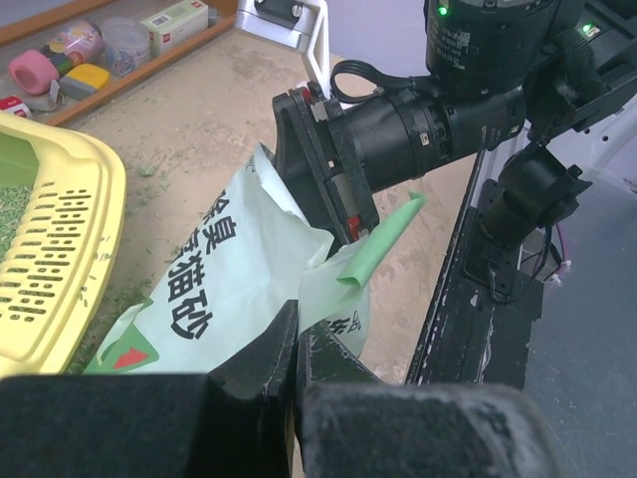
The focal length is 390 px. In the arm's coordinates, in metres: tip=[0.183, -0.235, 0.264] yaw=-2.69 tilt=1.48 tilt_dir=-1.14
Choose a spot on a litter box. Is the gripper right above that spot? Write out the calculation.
Litter box: at (56, 266)
Going straight down, the gripper lands at: (253, 435)
Offset right in the picture: about -0.164 m
Offset up in the picture: about 0.091 m
Picture right, in the arm's axes = (cos(yaw), sin(yaw)) = (cos(-2.69), sin(-2.69)) = (-0.900, -0.436)
Picture up, in the arm's axes = (-sin(yaw), cos(yaw)) = (0.436, -0.900)
Move = offset right * picture right + offset up * picture up = -0.164 * (-0.900, -0.436) + 0.091 * (0.436, -0.900) = (0.187, -0.010) m
Goal = tip + move = (0.183, -0.235) + (0.187, -0.010) = (0.370, -0.245) m
Distance to move = sqrt(0.187^2 + (-0.010)^2) = 0.187 m
Lined up (within 0.02 m)? 0.187 >= 0.02, so no
